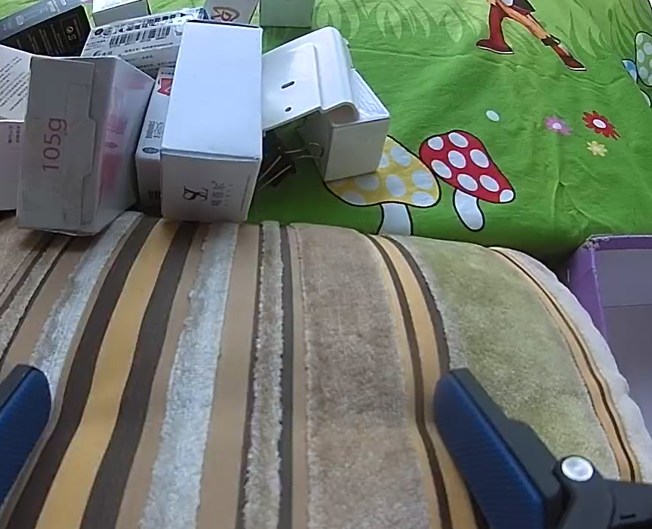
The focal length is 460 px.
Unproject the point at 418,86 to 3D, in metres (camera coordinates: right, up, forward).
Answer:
(0.067, 0.119, 0.291)

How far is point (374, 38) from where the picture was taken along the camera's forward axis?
31.3cm

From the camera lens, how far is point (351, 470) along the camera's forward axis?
3.74 inches

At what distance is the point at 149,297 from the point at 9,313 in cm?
4.6

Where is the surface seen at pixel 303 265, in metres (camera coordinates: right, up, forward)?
(-0.007, 0.000, 0.149)

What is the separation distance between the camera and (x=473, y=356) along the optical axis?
127 mm

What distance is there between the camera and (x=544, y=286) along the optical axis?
0.180m

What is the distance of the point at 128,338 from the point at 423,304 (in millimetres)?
88

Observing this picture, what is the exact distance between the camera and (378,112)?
0.717 ft

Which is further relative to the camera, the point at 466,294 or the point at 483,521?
the point at 466,294

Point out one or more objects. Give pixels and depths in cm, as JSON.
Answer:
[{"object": "black box", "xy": [39, 32], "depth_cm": 24.4}, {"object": "striped towel", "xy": [236, 369], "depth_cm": 11.1}, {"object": "tall white box", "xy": [213, 124], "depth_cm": 15.4}, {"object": "green cartoon cloth", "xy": [458, 72], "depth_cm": 30.0}]

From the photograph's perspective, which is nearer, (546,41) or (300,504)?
(300,504)

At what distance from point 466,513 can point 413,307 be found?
66mm

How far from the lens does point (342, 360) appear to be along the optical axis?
0.386ft

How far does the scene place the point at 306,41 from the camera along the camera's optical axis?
0.811 ft

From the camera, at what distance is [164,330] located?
119 millimetres

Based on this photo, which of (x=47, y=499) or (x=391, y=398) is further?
(x=391, y=398)

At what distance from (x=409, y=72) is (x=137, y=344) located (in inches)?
10.50
